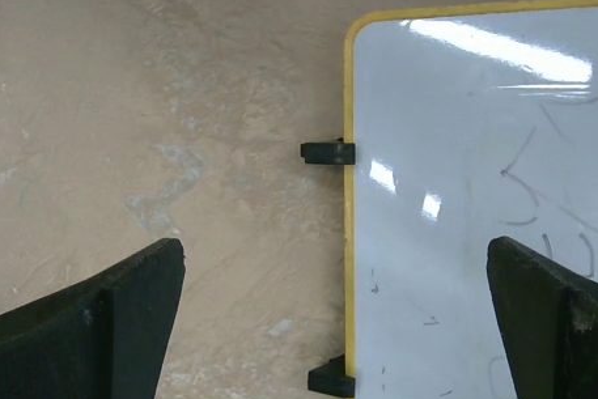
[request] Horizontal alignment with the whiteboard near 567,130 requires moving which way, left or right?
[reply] right
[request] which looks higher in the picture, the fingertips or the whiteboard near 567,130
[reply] The whiteboard near 567,130.
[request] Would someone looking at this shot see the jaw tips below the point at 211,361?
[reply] No.
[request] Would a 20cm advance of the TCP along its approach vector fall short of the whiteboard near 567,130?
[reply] No.
